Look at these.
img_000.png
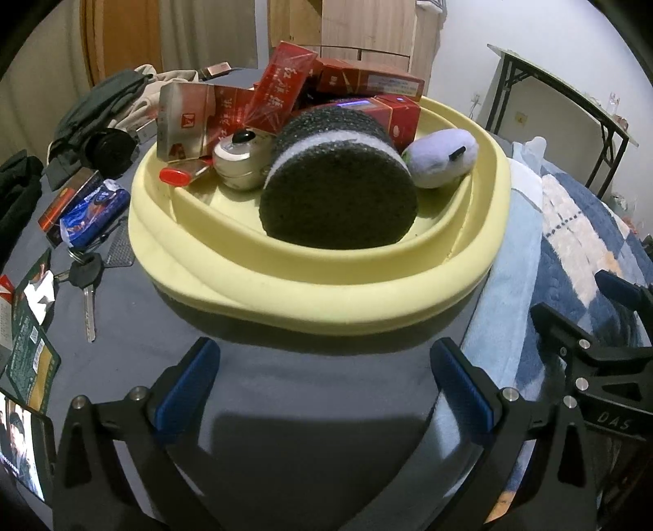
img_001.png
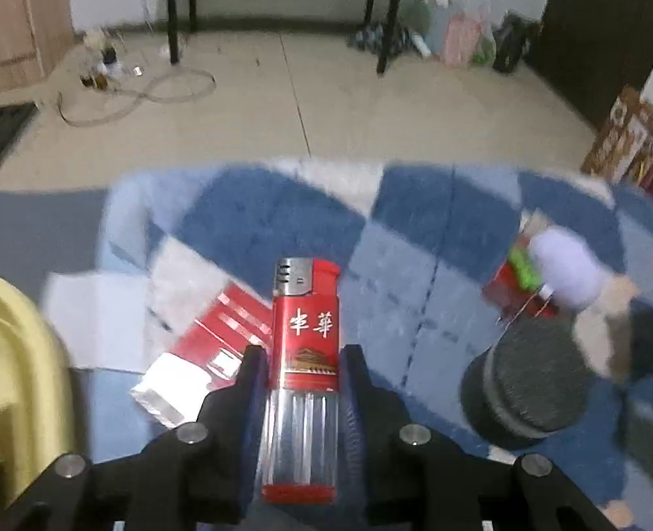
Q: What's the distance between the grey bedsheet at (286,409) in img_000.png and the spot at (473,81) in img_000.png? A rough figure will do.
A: I'd say 198 cm.
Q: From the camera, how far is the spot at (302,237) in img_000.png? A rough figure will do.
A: It's about 10 cm away.
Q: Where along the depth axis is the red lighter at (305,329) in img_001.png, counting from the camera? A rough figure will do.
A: Around 12 cm.
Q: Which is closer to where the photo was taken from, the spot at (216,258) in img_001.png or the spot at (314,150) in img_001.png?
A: The spot at (216,258) in img_001.png is nearer.
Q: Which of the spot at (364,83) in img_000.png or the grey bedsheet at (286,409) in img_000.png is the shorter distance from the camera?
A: The grey bedsheet at (286,409) in img_000.png.
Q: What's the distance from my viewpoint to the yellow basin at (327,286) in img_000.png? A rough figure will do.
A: Depth: 8 cm.
